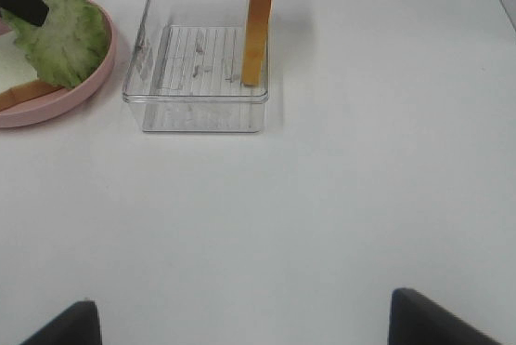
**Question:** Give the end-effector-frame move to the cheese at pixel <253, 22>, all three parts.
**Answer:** right by 21 mm, up by 77 mm, forward by 353 mm

